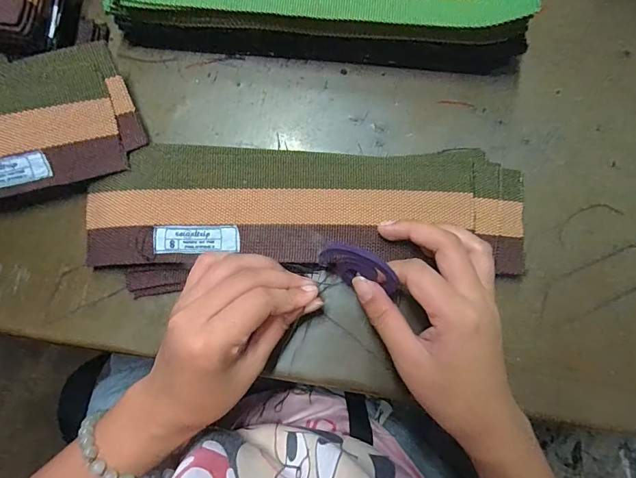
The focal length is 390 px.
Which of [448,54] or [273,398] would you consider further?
[273,398]

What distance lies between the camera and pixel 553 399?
277mm

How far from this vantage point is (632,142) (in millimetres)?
308

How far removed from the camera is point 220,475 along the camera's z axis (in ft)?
0.75

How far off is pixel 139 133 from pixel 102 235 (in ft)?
0.26

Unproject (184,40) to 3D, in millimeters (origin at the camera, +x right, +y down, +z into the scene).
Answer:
(-105, -156, 309)

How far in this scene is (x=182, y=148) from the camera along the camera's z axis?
28.8cm

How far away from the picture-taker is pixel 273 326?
0.24 m

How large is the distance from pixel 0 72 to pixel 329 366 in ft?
1.00

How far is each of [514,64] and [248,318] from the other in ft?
0.94

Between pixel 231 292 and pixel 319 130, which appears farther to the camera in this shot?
pixel 319 130

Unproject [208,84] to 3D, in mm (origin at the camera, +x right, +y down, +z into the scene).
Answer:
(-88, -124, 314)

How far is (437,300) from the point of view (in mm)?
227

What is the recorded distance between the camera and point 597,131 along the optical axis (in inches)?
12.17

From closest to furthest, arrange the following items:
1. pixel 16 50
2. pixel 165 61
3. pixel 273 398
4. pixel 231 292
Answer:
pixel 231 292 → pixel 16 50 → pixel 165 61 → pixel 273 398

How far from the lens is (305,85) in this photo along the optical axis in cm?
31.4

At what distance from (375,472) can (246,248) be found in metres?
0.18

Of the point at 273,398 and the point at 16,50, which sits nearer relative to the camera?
the point at 16,50

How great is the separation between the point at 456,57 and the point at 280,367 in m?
0.27

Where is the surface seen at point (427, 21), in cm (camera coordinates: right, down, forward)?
(8.1, -16.1, 29.0)

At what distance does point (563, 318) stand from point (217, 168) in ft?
0.91

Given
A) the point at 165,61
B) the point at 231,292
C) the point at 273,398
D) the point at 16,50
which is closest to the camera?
the point at 231,292

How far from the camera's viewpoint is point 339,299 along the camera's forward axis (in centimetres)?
28.3
